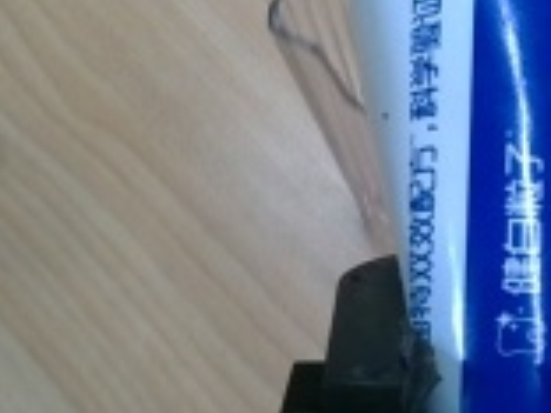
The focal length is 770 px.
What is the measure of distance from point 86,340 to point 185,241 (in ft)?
0.160

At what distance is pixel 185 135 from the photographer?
0.311 meters

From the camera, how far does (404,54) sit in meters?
0.080

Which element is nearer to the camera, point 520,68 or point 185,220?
point 520,68

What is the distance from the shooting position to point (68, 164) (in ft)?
1.046

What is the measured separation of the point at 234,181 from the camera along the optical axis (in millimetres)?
296

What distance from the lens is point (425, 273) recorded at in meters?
0.079

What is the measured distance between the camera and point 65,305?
292 millimetres

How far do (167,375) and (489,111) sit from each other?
212 millimetres

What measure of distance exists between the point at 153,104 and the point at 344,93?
0.472 feet

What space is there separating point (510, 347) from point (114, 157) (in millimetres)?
256

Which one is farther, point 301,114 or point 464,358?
point 301,114

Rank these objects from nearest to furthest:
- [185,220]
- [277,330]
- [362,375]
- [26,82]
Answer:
[362,375]
[277,330]
[185,220]
[26,82]

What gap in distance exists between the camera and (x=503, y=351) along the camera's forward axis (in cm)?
7.5

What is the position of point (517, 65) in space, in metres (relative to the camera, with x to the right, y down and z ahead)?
(0.024, -0.014, 0.076)

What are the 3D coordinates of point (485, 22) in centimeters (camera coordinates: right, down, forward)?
(2.1, -1.9, 7.7)

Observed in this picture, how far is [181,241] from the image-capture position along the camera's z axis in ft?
0.954
